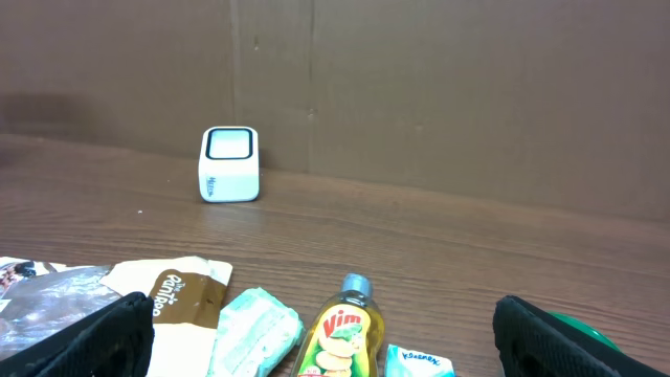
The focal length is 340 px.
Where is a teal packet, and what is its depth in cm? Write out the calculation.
Position in the image: (412, 359)
Edge pixels: (386, 360), (449, 360)
Apparent size = 449 - 386 = 63 px
Real size ≈ 4.9 cm
Depth = focal length × real size / apparent size = 340 × 4.9 / 63 = 26.4 cm
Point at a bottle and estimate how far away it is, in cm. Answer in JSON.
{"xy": [345, 334], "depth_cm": 26.2}
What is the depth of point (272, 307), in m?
0.298
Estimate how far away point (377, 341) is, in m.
0.276
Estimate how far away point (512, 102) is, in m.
0.529
